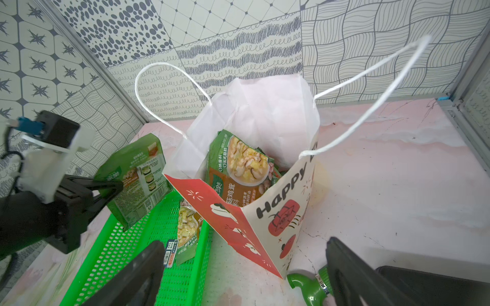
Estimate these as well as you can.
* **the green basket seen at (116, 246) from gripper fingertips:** 44 centimetres
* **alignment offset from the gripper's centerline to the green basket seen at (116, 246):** left: 29 centimetres, then down: 27 centimetres
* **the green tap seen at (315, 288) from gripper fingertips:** 27 centimetres
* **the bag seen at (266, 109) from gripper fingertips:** 25 centimetres
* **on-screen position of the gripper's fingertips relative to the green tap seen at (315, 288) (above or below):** above
